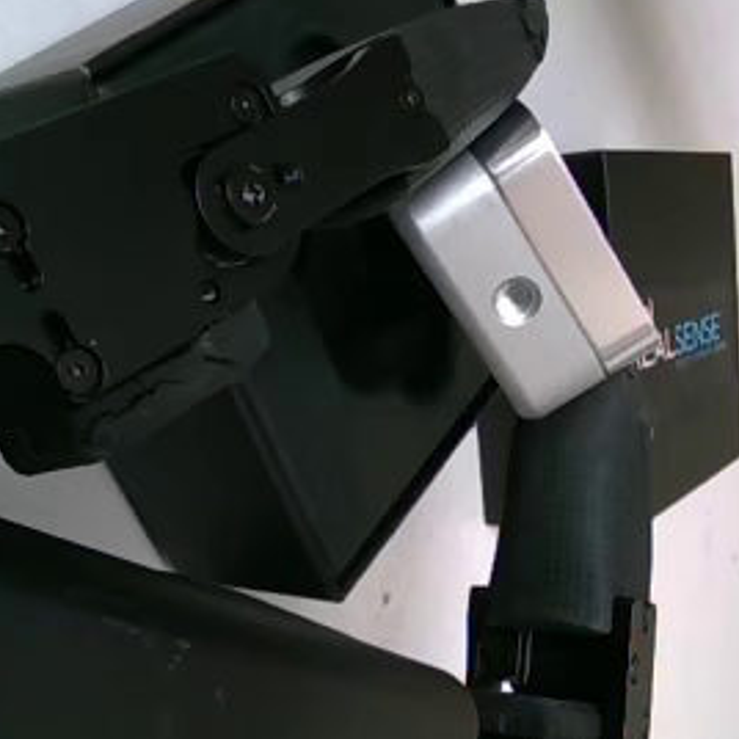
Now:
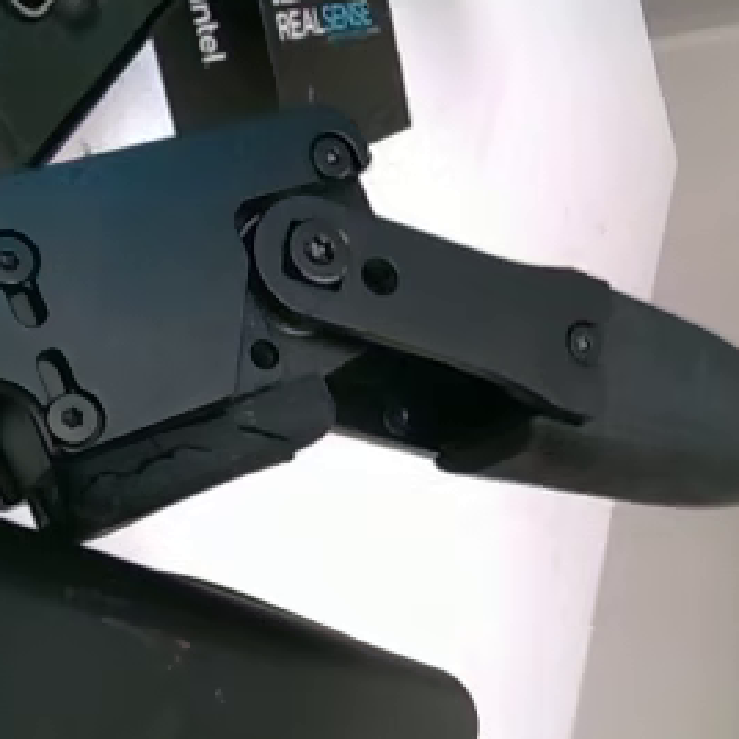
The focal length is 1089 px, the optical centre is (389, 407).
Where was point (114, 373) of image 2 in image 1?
moved
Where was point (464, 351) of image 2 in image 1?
moved
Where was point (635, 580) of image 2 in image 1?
out of view
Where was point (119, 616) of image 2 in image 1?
on the gripper
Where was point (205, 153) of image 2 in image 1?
on the gripper
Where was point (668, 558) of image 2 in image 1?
out of view
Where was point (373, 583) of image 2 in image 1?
out of view
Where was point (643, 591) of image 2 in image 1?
out of view
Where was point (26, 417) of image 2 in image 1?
on the gripper
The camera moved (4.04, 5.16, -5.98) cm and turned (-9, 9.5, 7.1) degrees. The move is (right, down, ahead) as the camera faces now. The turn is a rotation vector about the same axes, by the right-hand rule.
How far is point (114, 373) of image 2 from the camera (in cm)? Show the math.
Match in image 1: it moved, so can't triangulate
Depth by eye ≈ 8.0 cm
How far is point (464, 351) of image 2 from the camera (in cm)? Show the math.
Match in image 1: it moved, so can't triangulate
Depth by eye ≈ 9.4 cm
